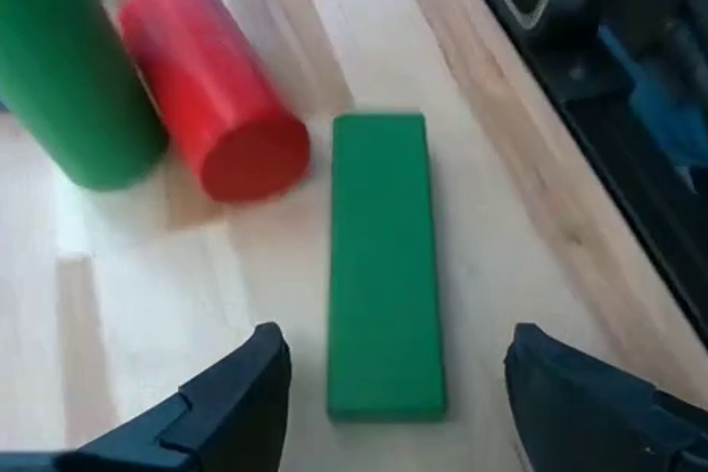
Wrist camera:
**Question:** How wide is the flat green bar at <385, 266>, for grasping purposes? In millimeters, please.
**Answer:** 22

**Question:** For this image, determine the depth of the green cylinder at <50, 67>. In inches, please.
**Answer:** 4.0

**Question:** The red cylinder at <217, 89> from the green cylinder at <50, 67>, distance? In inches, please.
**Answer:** 1.3

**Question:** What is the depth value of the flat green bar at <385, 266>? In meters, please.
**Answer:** 0.110

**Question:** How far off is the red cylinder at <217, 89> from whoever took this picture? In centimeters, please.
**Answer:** 11.5

